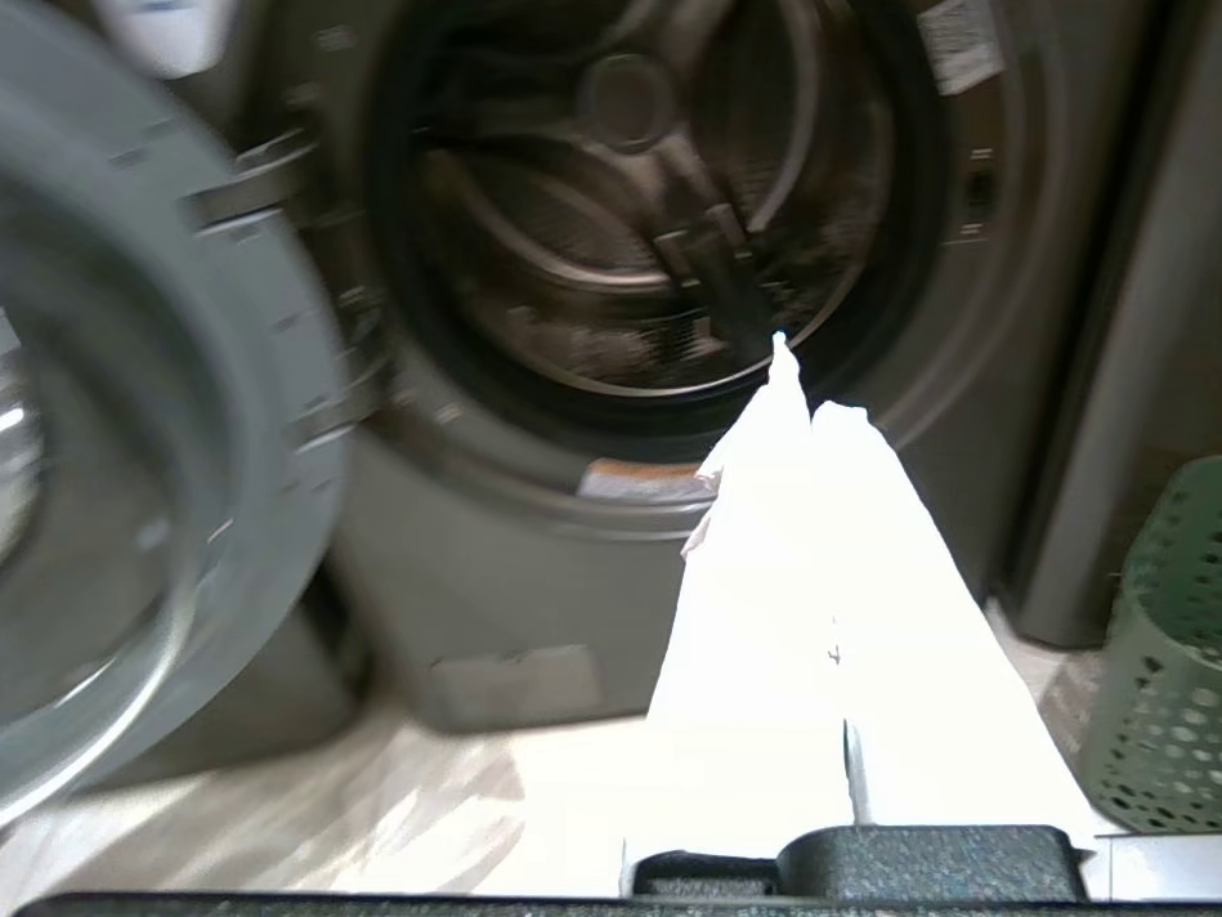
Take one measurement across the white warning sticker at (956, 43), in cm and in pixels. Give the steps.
Real size ≈ 4.8 cm
Edges: (927, 52), (996, 31)
Size in the image = sqrt((996 - 927)^2 + (52 - 31)^2) = 72 px
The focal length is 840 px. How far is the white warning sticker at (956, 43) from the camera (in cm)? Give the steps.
Distance from the camera = focal length * real size / size in the image = 840 * 4.8 / 72 = 56.0 cm
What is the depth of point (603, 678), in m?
0.913
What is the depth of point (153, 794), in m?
0.919
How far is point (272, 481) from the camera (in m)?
0.579
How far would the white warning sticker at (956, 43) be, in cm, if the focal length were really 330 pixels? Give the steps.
Distance from the camera = focal length * real size / size in the image = 330 * 4.8 / 72 = 22.0 cm
